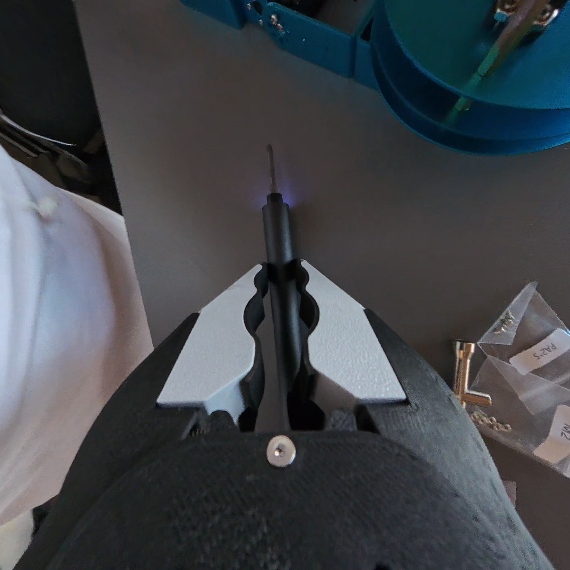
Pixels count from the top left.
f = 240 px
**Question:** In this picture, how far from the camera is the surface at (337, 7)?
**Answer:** 0.15 meters, roughly.

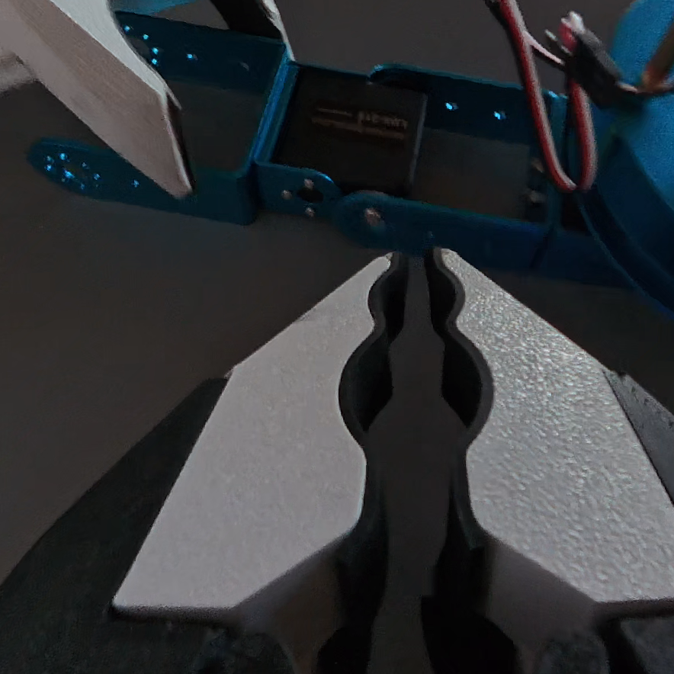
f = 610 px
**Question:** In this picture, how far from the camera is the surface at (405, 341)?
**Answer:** 0.18 meters, roughly.

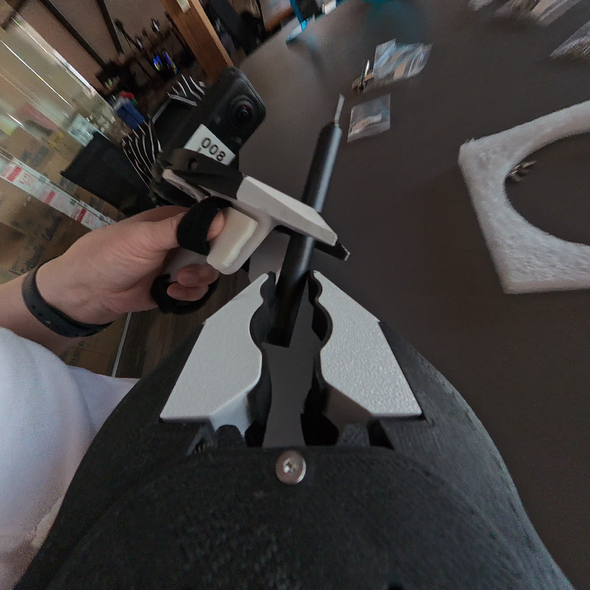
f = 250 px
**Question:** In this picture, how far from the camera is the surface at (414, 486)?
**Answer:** 0.05 meters, roughly.

